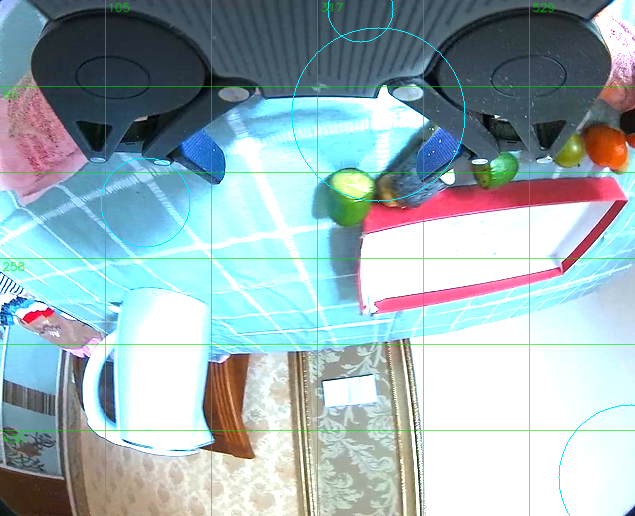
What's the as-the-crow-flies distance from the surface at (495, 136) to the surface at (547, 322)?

roughly 1.02m

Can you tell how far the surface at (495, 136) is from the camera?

roughly 0.08m

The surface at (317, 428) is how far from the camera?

roughly 0.85m

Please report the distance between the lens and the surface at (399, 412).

roughly 0.77m

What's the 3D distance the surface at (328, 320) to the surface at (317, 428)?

roughly 0.59m

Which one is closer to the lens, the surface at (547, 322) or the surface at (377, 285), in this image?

the surface at (377, 285)

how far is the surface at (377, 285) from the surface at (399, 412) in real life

roughly 0.61m

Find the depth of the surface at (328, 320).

roughly 0.50m

